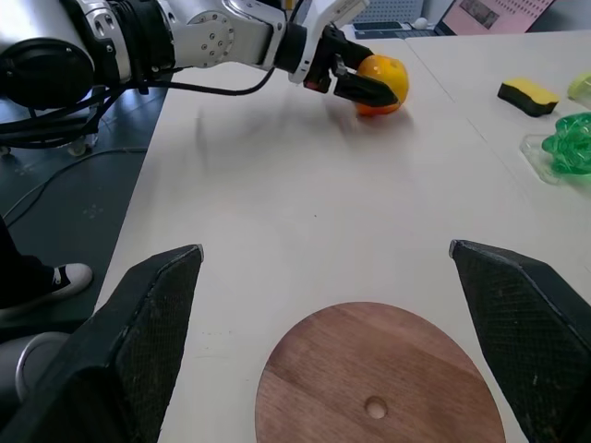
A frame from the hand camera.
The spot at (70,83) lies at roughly 26.6 centimeters from the camera.
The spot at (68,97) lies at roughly 27.1 centimeters from the camera.
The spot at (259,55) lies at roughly 37.4 centimeters from the camera.
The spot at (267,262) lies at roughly 29.8 centimeters from the camera.
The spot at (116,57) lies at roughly 29.4 centimeters from the camera.
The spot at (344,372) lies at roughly 22.3 centimeters from the camera.
